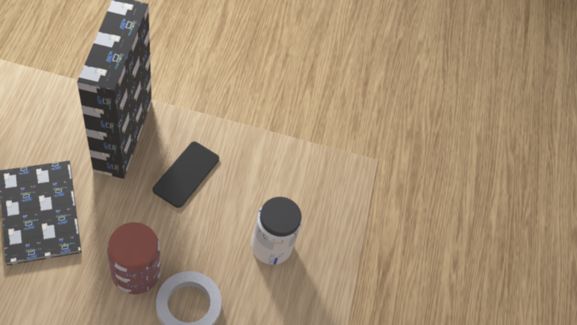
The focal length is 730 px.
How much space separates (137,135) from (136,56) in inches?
9.00

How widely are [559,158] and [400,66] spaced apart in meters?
0.601

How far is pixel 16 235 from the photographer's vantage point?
1328 millimetres

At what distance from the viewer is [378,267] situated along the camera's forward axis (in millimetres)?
2100

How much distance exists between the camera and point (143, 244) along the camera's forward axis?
1230 millimetres

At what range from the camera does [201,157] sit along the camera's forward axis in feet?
4.822

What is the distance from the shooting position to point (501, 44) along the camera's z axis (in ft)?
8.535

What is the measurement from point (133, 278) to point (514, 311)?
1264mm

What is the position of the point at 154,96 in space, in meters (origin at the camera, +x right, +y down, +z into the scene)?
(-0.417, -0.206, 2.285)

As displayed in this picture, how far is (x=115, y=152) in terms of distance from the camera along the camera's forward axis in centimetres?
134.6

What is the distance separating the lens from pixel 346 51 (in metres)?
2.484

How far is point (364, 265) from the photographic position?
2.098 metres

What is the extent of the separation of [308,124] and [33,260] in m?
1.159

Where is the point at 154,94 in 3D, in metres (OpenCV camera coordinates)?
(-0.418, -0.213, 2.288)

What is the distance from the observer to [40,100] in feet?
4.895

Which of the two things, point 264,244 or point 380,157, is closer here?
point 264,244

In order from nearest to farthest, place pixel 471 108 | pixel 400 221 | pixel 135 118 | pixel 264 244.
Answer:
1. pixel 264 244
2. pixel 135 118
3. pixel 400 221
4. pixel 471 108

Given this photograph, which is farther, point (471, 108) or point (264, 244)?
point (471, 108)

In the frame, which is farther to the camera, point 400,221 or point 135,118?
point 400,221

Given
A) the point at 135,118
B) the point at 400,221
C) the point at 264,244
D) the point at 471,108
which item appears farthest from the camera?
the point at 471,108

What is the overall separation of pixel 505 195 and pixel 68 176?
1.413m

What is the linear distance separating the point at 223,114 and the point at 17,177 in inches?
38.23

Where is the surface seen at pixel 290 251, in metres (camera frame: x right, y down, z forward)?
(0.003, 0.164, 1.357)
